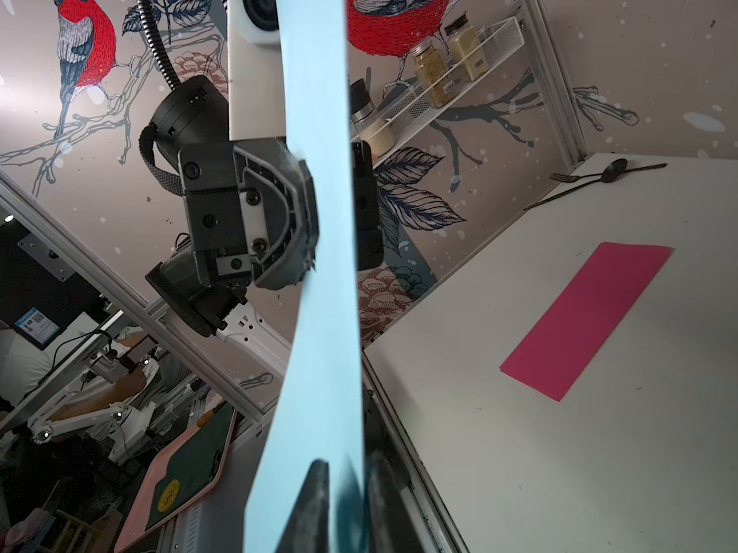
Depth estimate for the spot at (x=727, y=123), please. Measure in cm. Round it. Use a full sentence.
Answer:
From the viewpoint of this photo, the spot at (x=727, y=123) is 66 cm away.
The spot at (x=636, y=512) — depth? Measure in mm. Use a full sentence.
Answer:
The camera sees the spot at (x=636, y=512) at a depth of 395 mm.
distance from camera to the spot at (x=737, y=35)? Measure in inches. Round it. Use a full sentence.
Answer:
The depth of the spot at (x=737, y=35) is 23 in.
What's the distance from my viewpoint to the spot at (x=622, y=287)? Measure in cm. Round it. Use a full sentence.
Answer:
Seen from the camera, the spot at (x=622, y=287) lies at a depth of 59 cm.
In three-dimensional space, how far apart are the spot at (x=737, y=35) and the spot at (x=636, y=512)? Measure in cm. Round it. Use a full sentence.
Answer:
Taking depth into account, the spot at (x=737, y=35) and the spot at (x=636, y=512) are 66 cm apart.
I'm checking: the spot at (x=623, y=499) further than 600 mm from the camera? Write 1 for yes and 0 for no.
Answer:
0
